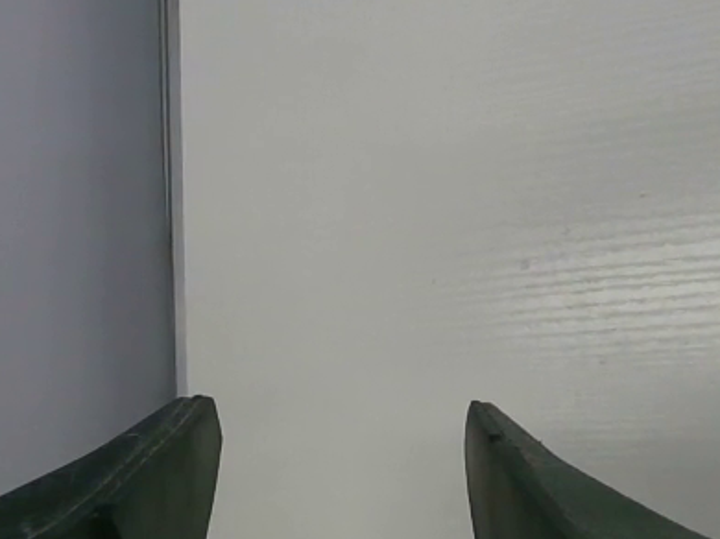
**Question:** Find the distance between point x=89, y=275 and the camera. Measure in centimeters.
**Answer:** 37.1 centimeters

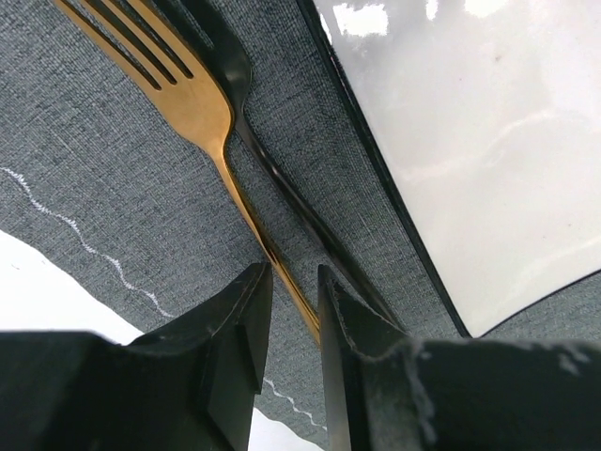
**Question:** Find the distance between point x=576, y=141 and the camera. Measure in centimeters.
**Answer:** 13.4 centimeters

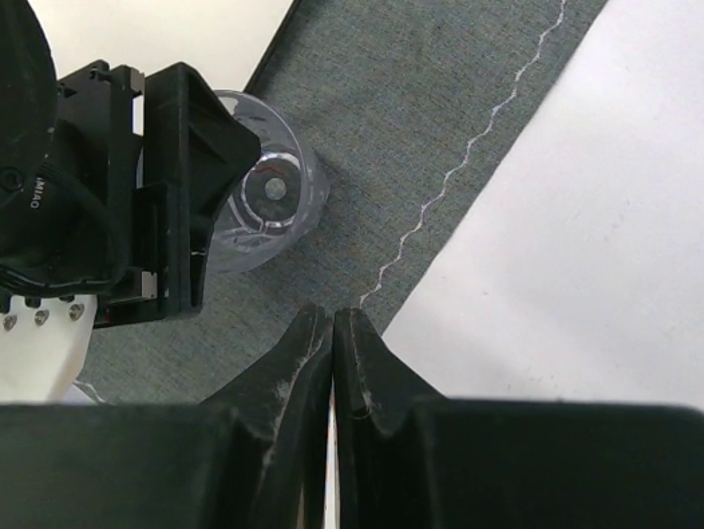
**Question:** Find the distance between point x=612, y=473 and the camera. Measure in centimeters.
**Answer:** 3.2 centimeters

